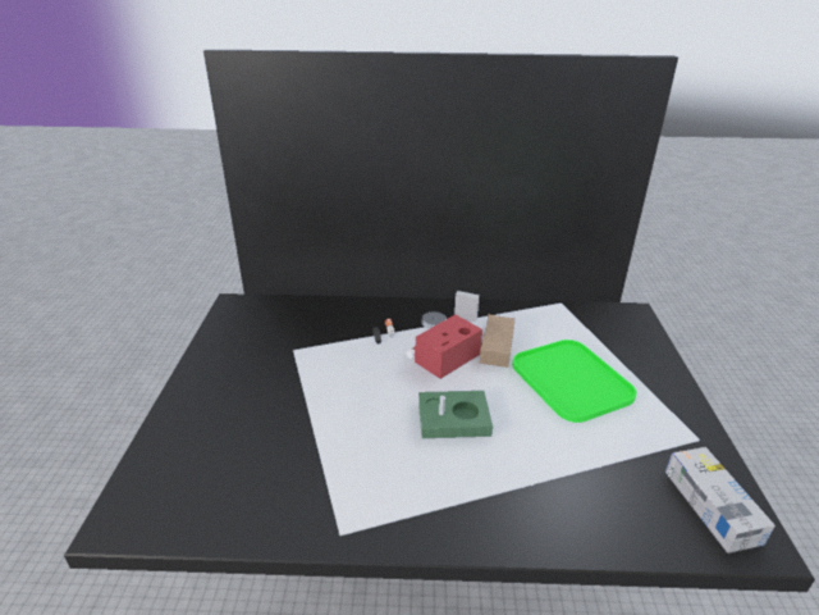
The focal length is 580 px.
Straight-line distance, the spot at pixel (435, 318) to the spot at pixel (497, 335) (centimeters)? Approximately 13 cm.
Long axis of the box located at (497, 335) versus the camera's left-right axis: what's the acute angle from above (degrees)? Approximately 77°.
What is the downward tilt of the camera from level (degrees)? Approximately 32°.
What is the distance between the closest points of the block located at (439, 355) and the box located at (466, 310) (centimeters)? Approximately 7 cm.
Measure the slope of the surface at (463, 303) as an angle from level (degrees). Approximately 89°.
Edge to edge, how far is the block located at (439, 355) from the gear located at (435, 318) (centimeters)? Approximately 4 cm.
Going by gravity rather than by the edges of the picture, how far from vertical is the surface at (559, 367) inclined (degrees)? Approximately 90°.
